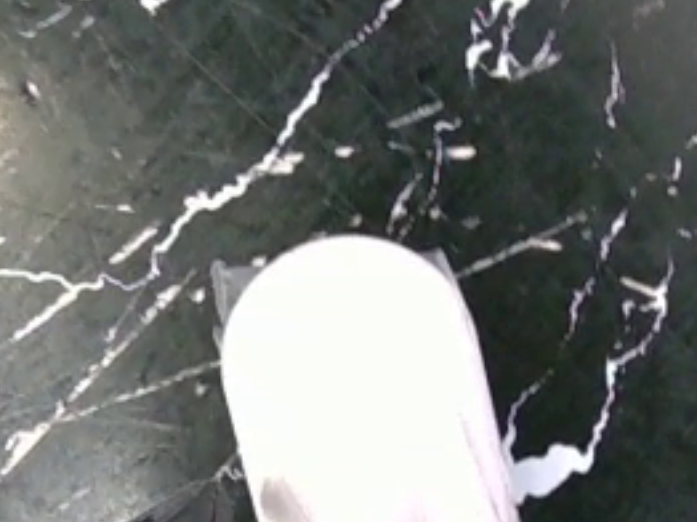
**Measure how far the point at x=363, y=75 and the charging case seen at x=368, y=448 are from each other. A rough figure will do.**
63 mm

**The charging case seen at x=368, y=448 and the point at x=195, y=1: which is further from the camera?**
the point at x=195, y=1

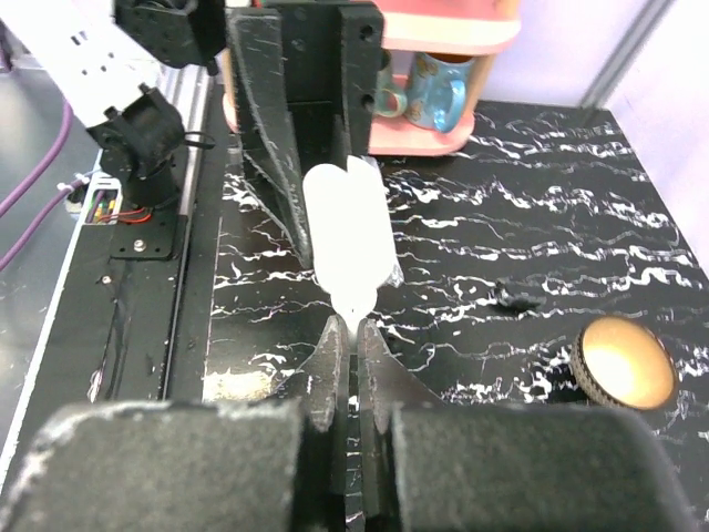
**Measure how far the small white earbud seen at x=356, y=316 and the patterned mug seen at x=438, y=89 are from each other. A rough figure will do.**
546 mm

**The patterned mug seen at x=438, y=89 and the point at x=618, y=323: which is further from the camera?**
the patterned mug seen at x=438, y=89

